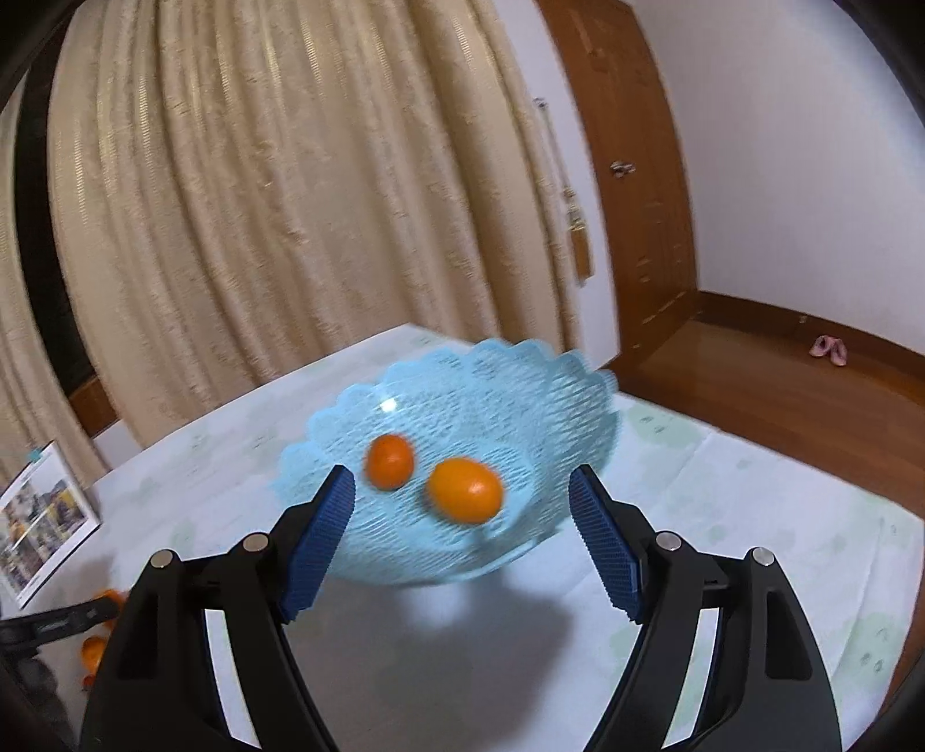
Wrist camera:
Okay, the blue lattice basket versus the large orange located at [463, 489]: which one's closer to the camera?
The large orange
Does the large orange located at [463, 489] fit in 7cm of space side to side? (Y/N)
Y
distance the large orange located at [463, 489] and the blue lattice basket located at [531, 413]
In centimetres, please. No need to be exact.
About 9cm
